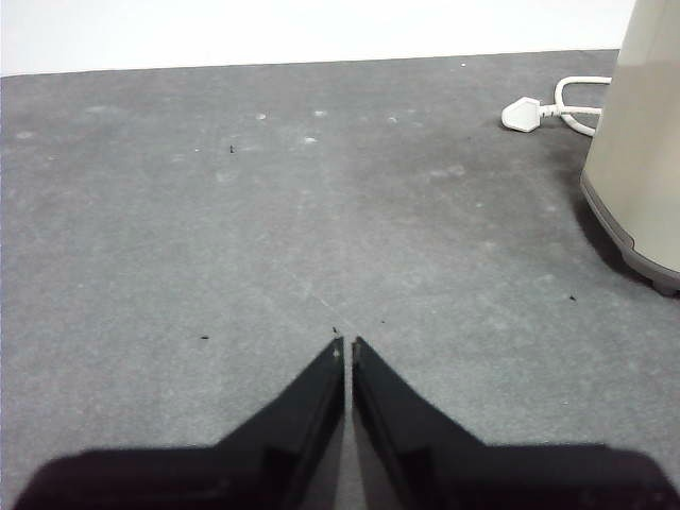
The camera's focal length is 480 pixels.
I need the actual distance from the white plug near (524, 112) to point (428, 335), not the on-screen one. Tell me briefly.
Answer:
Approximately 32.6 cm.
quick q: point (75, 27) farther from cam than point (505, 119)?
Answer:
yes
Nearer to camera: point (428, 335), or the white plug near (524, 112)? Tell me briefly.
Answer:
I'd say point (428, 335).
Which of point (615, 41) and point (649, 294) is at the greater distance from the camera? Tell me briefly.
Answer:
Point (615, 41).
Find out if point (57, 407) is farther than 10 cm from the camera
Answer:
yes
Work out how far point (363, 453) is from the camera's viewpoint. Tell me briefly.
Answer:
11.1 cm, roughly.
